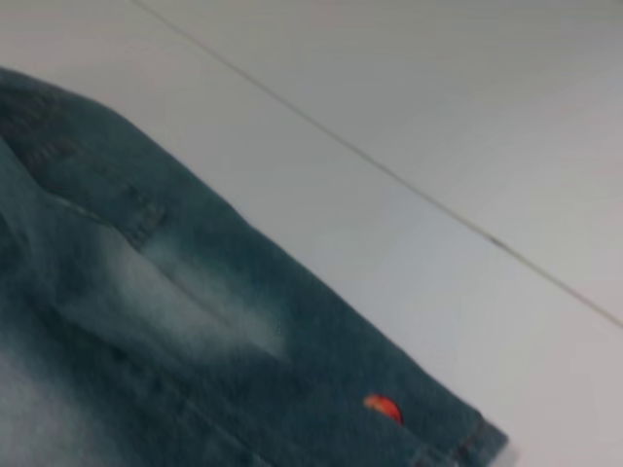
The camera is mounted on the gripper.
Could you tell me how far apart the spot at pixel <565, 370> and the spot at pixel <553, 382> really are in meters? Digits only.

0.014

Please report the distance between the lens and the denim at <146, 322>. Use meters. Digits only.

0.347

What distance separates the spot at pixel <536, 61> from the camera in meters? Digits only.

0.667

